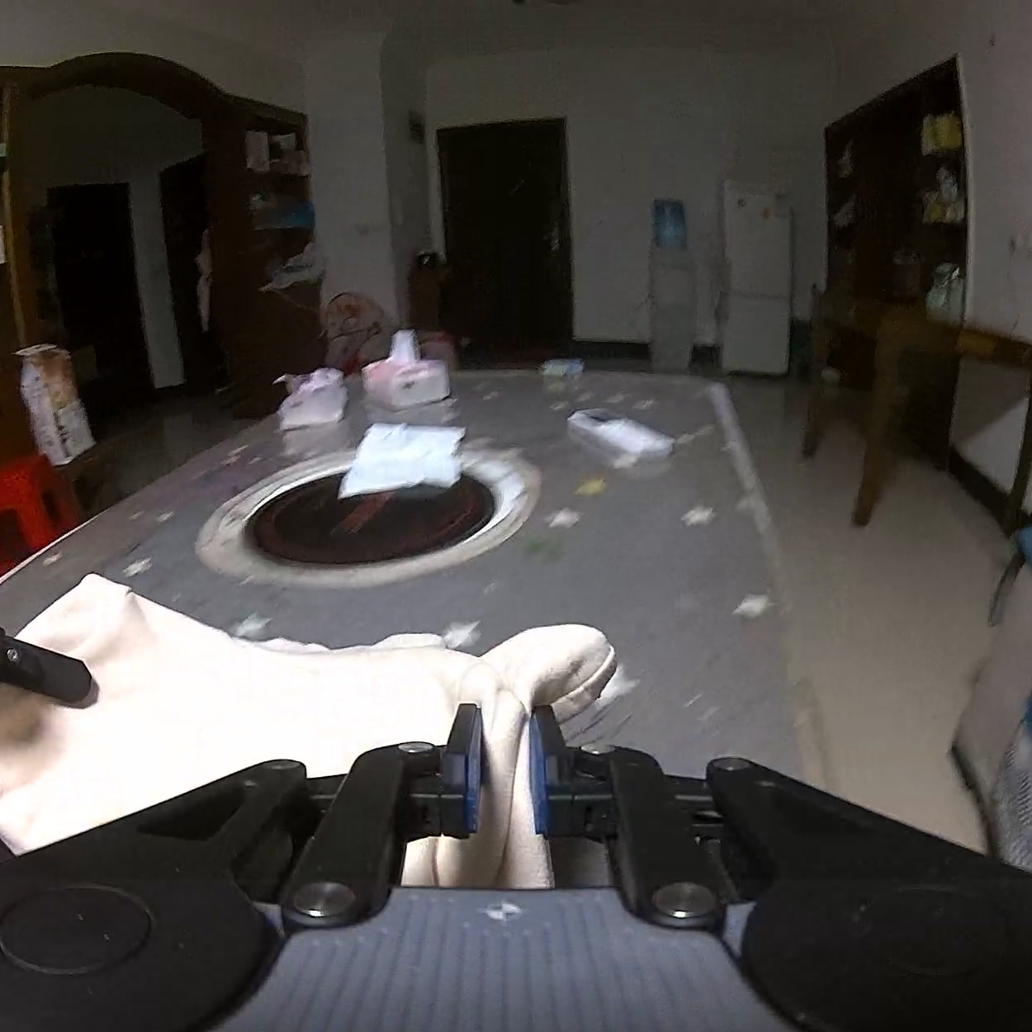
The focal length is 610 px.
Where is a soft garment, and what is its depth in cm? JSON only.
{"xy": [188, 706], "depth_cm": 20.2}
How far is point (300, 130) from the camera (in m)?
3.33
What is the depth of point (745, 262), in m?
3.71
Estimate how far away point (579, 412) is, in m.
0.75
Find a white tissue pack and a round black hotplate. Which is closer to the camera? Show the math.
White tissue pack: pixel (400, 381), depth ≈ 84.4 cm
Round black hotplate: pixel (312, 527), depth ≈ 52.7 cm
Depths: 52.7 < 84.4
Closer to the camera: round black hotplate
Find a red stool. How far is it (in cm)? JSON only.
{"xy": [18, 508], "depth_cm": 153.0}
